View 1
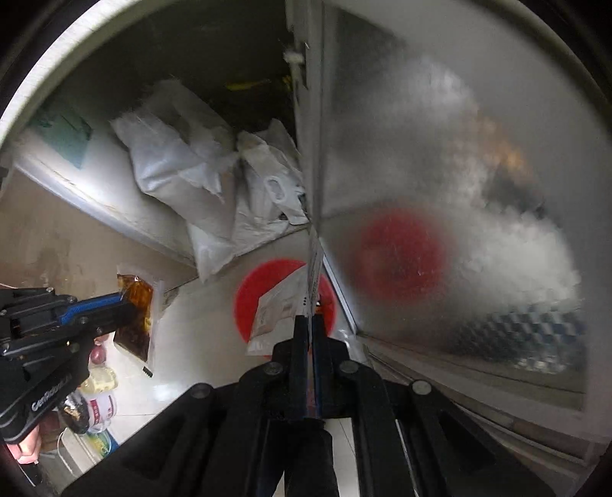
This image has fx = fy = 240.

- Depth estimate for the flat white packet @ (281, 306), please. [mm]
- Around 158 mm.
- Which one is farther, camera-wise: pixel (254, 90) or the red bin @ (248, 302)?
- The red bin @ (248, 302) lies farther out.
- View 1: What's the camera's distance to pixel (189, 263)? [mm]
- I'd say 578 mm.
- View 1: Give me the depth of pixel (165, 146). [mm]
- I'd estimate 298 mm.
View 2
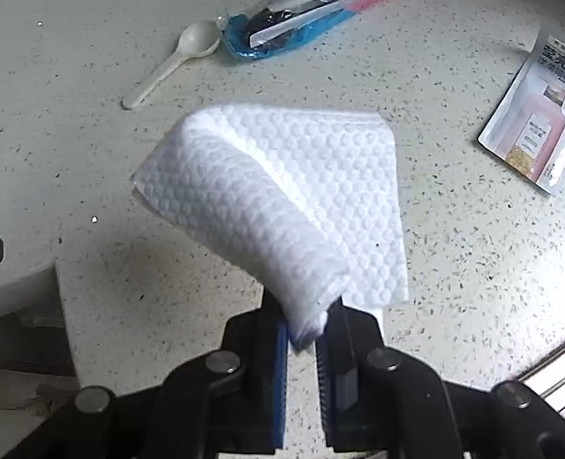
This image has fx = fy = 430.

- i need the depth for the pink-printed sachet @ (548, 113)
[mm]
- It's 221 mm away.
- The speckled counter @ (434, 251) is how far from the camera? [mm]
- 207 mm.
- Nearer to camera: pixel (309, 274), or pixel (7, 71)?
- Going with pixel (309, 274).
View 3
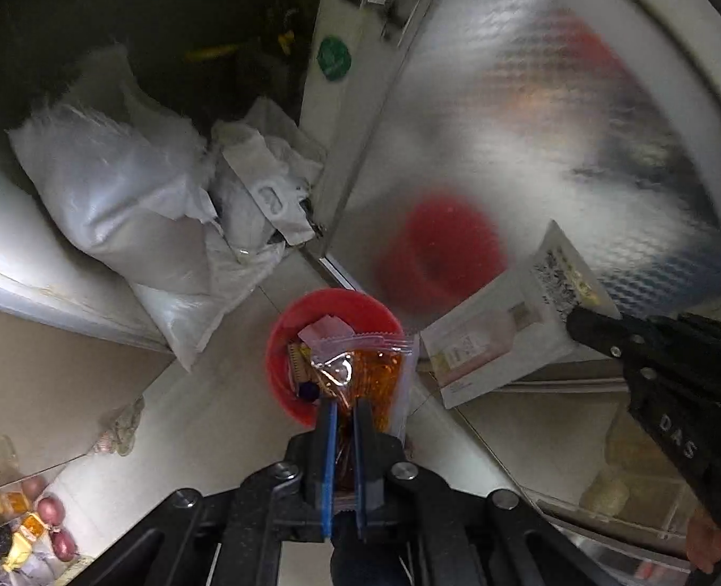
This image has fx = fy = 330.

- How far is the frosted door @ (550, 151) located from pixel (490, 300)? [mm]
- Estimated: 122 mm.
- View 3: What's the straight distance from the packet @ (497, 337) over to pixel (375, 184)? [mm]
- Approximately 270 mm.
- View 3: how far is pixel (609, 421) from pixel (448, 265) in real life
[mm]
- approx 294 mm
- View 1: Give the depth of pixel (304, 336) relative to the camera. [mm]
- Somewhere near 100 mm.
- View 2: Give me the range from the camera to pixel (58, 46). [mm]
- Its depth is about 291 mm.
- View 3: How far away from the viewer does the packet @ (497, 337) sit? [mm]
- 177 mm, roughly.
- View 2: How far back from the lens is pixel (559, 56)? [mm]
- Close to 223 mm.
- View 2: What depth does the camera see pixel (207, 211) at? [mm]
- 108 mm from the camera.
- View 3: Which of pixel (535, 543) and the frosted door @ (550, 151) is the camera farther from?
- The frosted door @ (550, 151), by depth.
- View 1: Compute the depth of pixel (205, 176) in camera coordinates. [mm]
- Roughly 366 mm from the viewpoint.
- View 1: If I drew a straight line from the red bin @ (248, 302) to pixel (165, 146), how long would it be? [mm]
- ~389 mm
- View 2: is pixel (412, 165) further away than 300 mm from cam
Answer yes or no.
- no
